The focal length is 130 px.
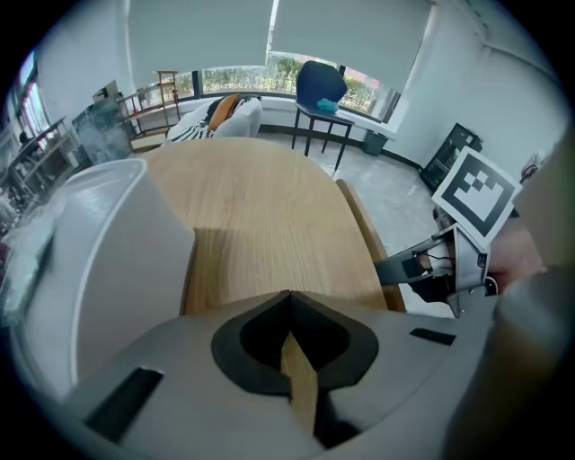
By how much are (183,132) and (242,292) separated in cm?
144.1

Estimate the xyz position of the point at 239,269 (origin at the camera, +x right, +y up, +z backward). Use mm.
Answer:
(-45, -39, -118)

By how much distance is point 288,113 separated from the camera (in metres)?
1.304

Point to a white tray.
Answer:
[117,260]

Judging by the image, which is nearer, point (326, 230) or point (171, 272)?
point (171, 272)

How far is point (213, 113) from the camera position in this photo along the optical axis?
0.946 metres

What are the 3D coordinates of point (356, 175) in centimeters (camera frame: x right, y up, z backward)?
(64.1, 47.9, -115.9)

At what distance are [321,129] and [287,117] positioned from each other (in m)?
0.446

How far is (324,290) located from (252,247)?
8.2cm

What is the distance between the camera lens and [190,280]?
0.341ft

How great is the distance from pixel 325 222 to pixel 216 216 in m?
0.131

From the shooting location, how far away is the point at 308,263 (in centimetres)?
13.1

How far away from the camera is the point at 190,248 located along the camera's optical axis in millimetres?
110

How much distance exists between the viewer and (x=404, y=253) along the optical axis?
4.57 inches

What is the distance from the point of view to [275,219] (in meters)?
0.155

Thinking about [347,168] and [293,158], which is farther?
[347,168]

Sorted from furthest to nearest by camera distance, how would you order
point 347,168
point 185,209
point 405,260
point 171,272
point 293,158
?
point 347,168 > point 293,158 > point 185,209 > point 405,260 > point 171,272

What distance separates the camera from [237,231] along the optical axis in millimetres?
140
